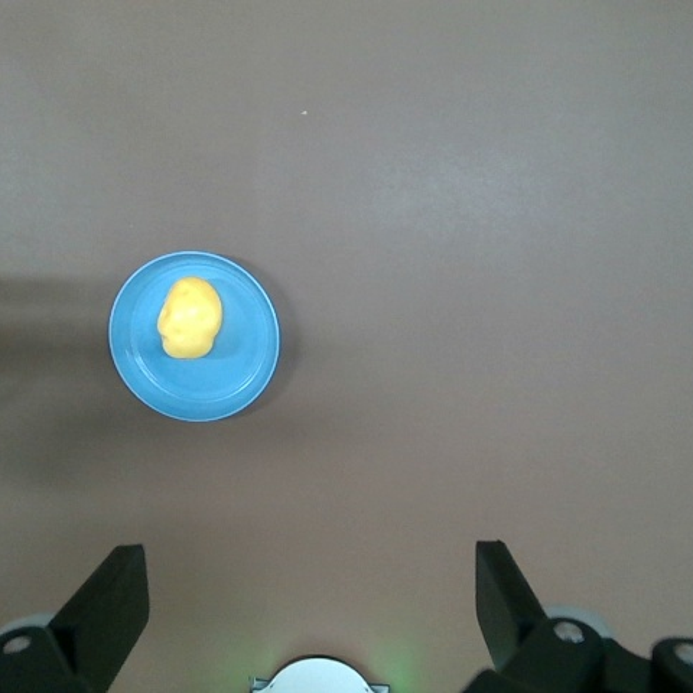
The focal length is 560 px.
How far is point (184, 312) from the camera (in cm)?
61.0
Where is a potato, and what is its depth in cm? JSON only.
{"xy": [189, 319], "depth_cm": 61.0}
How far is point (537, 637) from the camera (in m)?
0.104
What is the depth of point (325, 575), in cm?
70.7
